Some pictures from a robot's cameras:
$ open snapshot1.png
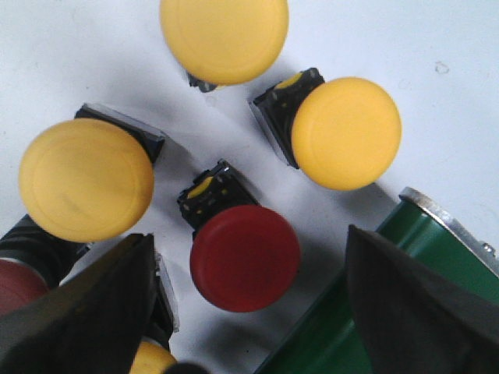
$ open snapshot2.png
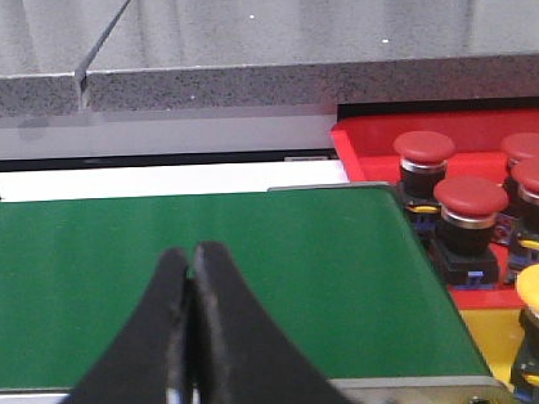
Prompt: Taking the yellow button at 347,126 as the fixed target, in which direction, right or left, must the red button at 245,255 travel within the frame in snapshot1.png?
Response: right

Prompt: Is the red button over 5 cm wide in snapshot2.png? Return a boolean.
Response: false

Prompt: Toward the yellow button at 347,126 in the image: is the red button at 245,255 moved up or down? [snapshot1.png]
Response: up

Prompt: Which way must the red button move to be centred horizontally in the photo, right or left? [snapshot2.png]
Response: left

